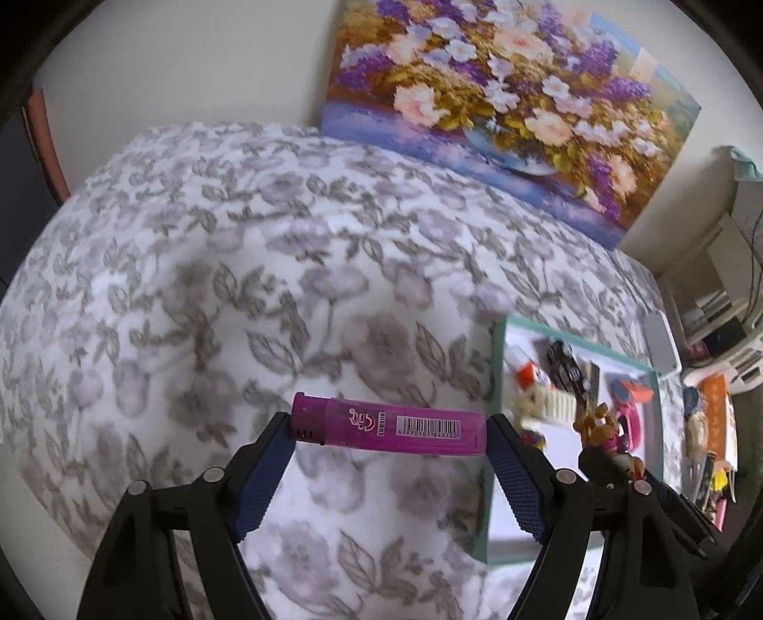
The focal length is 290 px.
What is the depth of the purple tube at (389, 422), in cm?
11.3
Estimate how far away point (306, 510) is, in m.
0.19
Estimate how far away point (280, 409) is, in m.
0.22
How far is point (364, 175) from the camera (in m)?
0.37
